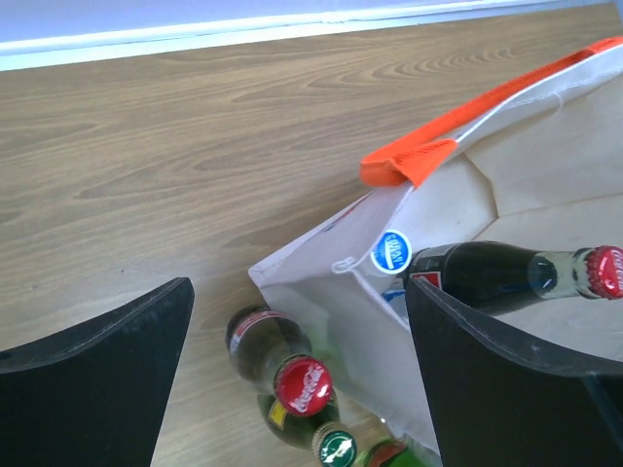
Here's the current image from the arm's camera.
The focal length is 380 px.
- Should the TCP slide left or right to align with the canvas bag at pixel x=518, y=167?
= right
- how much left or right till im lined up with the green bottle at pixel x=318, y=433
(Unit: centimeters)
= right: 0.9
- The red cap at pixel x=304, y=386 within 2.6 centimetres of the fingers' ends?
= no
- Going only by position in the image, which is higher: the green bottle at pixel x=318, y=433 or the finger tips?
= the finger tips
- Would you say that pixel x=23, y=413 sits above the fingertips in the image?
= no
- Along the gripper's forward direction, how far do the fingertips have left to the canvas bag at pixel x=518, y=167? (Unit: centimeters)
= 25.7
